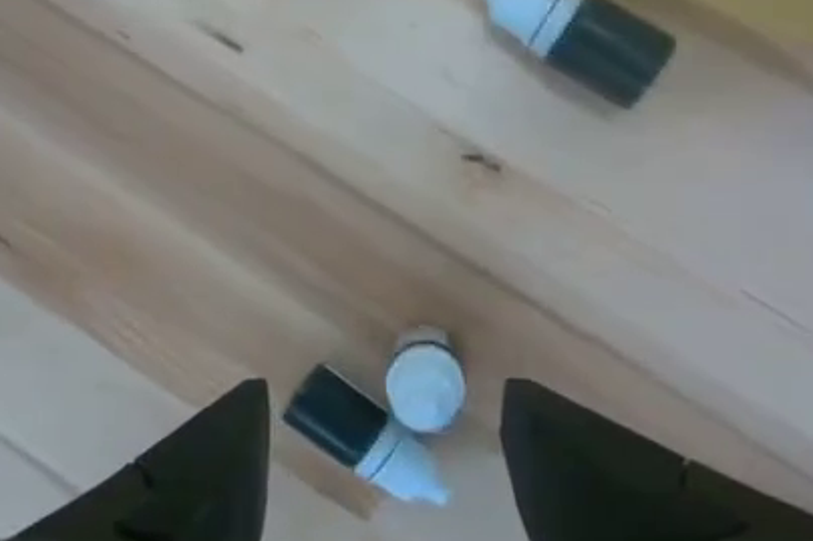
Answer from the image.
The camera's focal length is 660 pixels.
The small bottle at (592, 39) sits 99 millimeters from the gripper's fingertips.
